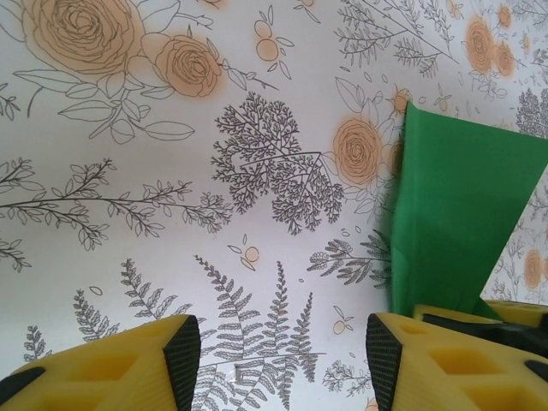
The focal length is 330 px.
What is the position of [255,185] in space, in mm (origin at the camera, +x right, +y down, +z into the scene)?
(-10, -10, 164)

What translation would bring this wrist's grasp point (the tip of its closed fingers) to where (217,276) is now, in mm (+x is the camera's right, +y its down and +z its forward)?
(-29, -2, 60)

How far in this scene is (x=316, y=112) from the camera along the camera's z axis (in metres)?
0.184

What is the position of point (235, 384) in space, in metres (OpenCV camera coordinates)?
(-0.020, 0.085, 0.158)

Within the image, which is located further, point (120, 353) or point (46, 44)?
point (46, 44)

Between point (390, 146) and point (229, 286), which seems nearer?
point (229, 286)

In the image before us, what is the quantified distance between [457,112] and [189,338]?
0.854ft

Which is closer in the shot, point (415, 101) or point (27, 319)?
point (27, 319)

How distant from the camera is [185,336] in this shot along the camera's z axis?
8.2 centimetres

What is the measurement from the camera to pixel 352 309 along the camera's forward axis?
0.198m

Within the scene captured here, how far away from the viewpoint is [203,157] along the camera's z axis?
0.492ft

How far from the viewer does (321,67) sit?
7.32 inches

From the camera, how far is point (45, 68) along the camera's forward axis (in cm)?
11.9

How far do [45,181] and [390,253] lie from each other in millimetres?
186

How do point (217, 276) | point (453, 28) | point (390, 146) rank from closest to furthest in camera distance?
point (217, 276) < point (390, 146) < point (453, 28)

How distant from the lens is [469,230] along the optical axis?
209 mm

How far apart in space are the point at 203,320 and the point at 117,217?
0.059 m

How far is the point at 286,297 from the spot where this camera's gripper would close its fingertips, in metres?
0.081

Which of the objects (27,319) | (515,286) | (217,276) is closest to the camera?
(27,319)

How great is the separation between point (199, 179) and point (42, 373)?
0.098 meters

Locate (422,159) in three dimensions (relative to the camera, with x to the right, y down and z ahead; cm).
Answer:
(9.6, -3.0, 21.8)

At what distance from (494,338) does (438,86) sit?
0.177m

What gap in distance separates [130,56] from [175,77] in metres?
0.019

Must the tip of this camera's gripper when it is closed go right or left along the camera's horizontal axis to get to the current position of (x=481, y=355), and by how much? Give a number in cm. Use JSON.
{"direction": "right", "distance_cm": 4.0}

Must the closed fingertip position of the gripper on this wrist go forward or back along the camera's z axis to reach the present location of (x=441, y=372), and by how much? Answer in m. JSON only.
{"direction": "back", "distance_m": 0.033}

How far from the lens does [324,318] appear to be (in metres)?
0.188

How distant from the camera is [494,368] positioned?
6.2cm
